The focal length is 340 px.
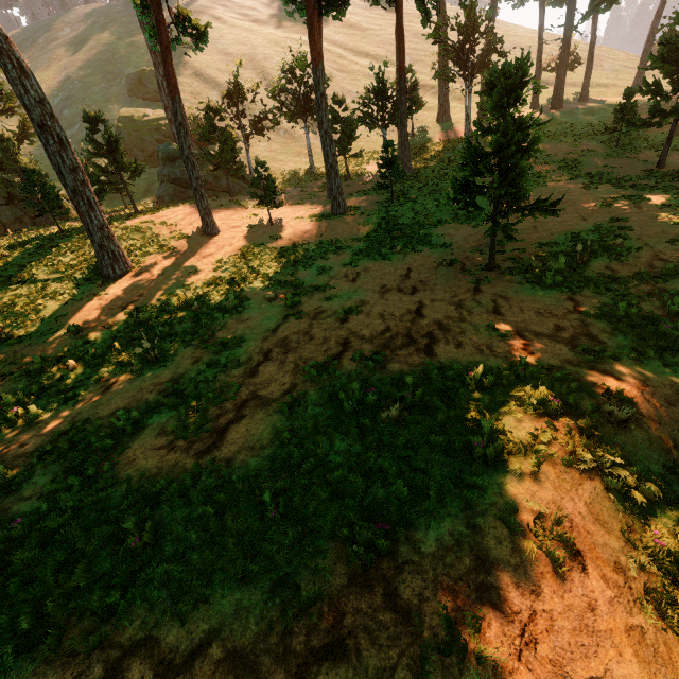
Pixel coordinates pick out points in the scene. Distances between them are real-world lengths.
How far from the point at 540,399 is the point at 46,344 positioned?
14.3 meters

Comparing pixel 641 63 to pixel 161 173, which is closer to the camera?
pixel 161 173

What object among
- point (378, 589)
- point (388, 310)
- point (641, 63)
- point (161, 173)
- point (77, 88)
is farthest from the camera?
point (77, 88)

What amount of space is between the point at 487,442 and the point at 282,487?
10.4 ft

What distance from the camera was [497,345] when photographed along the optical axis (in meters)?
7.77

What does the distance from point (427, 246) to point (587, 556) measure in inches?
568

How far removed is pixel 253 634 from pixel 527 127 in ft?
41.5

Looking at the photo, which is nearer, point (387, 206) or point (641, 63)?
point (387, 206)

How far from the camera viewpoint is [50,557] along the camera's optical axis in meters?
5.03

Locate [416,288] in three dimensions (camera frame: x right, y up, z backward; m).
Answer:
(2.76, 1.85, -12.20)

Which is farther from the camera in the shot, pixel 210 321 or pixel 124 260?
pixel 124 260

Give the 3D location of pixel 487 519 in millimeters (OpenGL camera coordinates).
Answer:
(1875, -2278, -4301)

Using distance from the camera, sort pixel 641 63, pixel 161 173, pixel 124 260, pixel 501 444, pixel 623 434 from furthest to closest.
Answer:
1. pixel 641 63
2. pixel 161 173
3. pixel 124 260
4. pixel 623 434
5. pixel 501 444

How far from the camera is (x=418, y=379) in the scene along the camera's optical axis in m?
6.79

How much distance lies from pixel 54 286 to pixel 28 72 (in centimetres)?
738

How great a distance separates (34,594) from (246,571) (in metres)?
2.94

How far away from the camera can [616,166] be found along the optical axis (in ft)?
74.1

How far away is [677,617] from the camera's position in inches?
146

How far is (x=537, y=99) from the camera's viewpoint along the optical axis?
34.2m

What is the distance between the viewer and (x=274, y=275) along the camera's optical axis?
48.8 feet

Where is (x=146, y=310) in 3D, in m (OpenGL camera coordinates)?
(-7.15, 1.08, -12.60)

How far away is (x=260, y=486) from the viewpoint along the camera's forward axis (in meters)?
5.41

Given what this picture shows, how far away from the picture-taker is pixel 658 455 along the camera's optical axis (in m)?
5.51
